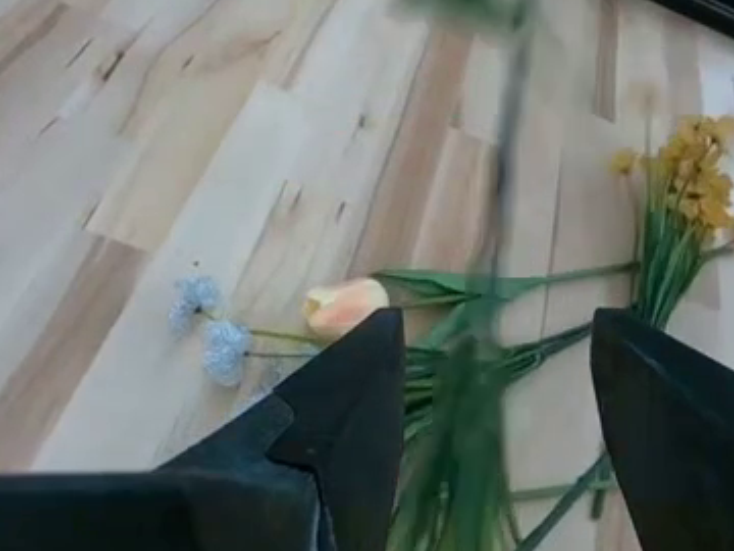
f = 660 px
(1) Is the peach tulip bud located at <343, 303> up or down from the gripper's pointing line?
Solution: Down
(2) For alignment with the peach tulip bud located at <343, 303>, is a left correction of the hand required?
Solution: Yep
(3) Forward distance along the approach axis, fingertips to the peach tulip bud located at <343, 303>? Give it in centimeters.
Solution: About 20.7 cm
